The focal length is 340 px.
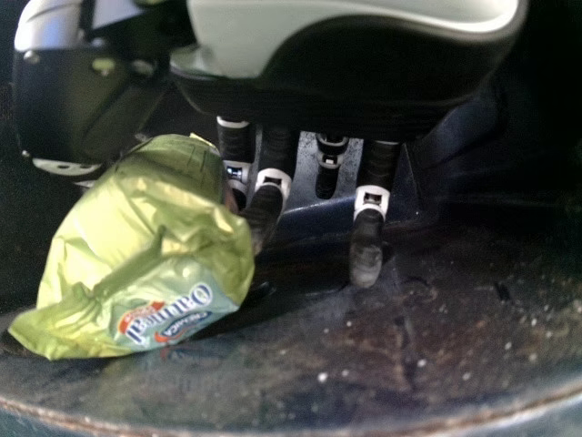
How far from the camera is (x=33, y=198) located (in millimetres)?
229

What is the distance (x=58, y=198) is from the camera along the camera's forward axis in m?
0.25

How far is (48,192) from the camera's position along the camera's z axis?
0.801 ft

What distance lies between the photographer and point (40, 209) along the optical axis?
0.23m

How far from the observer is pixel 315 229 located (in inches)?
12.38

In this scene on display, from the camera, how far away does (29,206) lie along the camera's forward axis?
224 millimetres

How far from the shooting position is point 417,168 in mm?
284

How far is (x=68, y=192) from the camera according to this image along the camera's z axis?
0.868 feet
